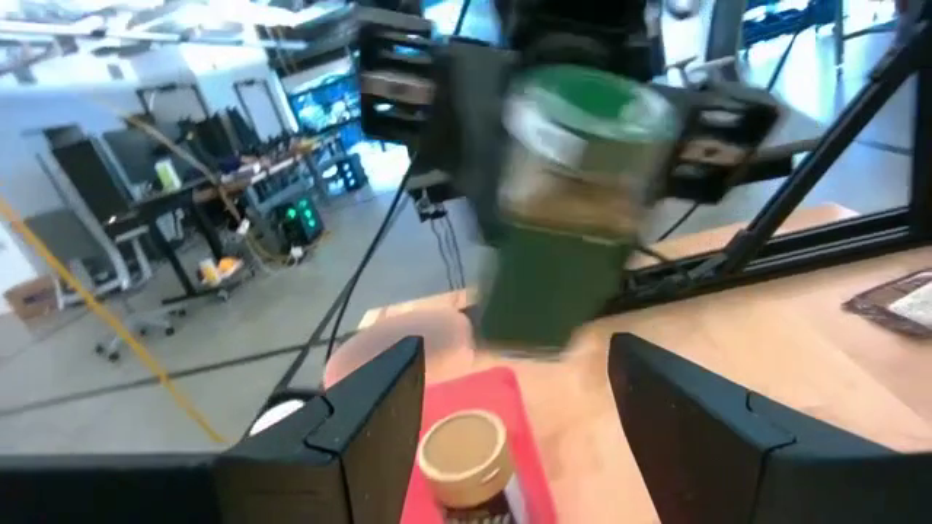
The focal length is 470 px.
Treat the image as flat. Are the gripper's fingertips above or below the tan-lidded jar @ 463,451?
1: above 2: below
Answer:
1
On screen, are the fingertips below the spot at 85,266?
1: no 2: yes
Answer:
2
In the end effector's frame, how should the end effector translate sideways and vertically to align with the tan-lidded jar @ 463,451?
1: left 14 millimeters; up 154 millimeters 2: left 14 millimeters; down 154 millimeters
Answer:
2
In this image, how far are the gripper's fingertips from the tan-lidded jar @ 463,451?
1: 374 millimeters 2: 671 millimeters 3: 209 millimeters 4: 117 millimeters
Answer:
3
